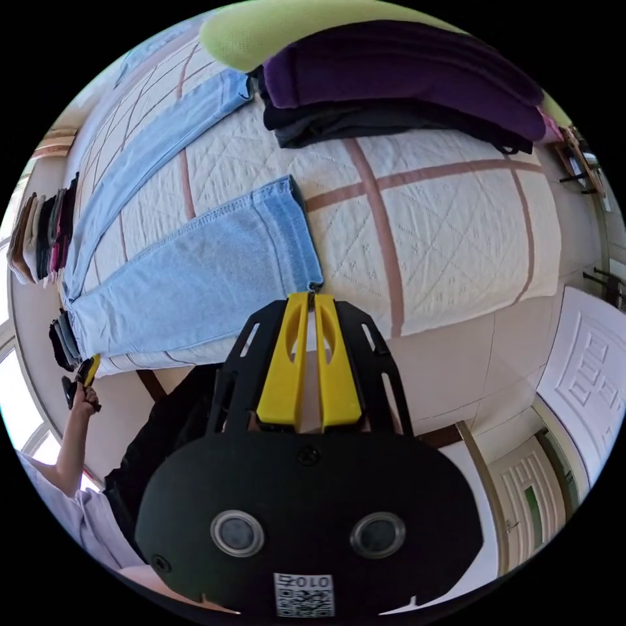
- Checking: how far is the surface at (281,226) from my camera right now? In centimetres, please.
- Roughly 19.6 centimeters
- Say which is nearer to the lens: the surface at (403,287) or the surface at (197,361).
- The surface at (403,287)
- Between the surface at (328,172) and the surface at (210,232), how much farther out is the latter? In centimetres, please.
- Roughly 3.8 centimeters
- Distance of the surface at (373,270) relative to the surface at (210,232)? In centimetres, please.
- Roughly 21.9 centimeters
